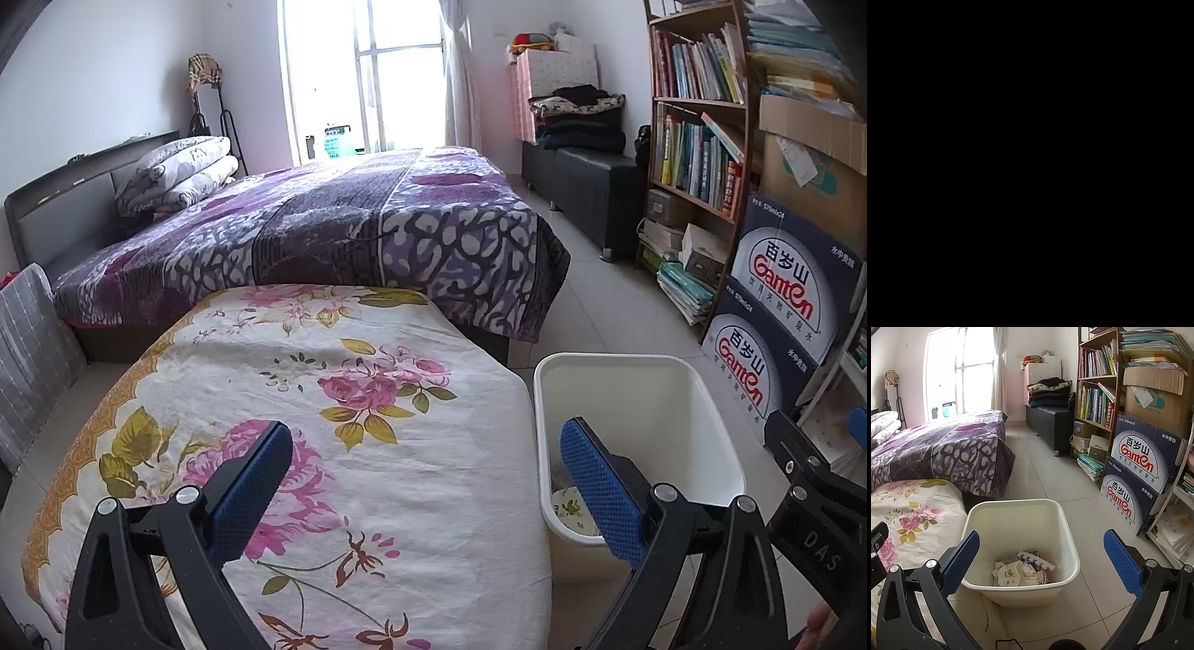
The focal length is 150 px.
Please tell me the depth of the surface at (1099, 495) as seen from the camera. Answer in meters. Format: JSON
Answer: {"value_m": 0.830}
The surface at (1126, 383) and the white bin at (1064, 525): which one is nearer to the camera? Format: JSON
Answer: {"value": "white bin at (1064, 525)"}
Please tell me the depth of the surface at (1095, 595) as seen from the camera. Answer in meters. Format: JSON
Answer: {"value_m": 0.380}
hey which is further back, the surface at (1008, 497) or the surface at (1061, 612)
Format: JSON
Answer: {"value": "surface at (1008, 497)"}
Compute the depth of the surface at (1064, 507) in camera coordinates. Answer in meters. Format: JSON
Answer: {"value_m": 0.756}
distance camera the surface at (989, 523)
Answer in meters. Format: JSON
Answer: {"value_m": 0.385}
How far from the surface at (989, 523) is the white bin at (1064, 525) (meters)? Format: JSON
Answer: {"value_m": 0.197}
